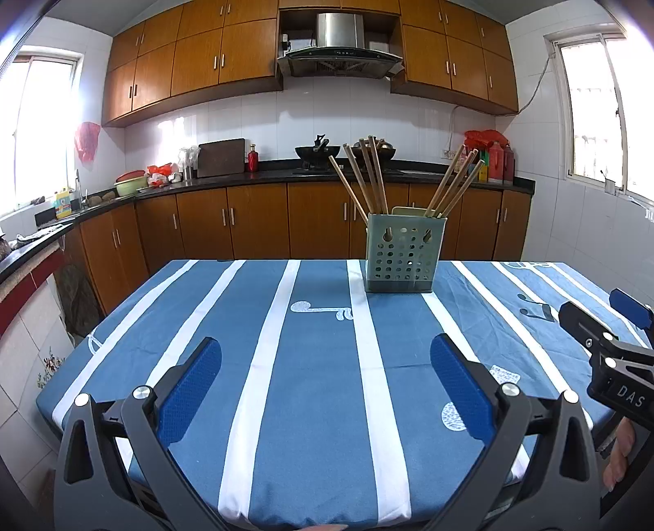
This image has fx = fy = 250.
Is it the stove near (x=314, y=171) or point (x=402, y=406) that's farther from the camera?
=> stove near (x=314, y=171)
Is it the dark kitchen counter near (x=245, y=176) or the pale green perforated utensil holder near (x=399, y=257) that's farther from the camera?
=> dark kitchen counter
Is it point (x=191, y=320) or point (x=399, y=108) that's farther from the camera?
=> point (x=399, y=108)
